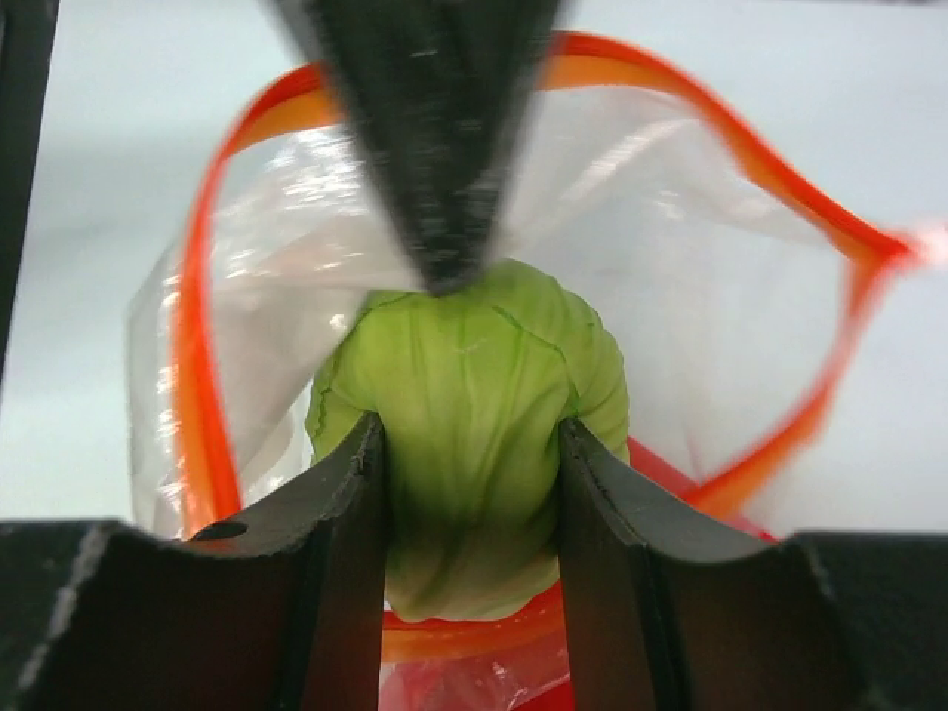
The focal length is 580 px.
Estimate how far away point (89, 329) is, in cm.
29.1
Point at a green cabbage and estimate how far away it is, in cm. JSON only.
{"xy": [467, 445], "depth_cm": 11.7}
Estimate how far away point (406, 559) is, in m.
0.12
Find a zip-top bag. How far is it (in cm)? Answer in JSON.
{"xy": [667, 296], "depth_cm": 34.5}
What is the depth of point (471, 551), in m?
0.12
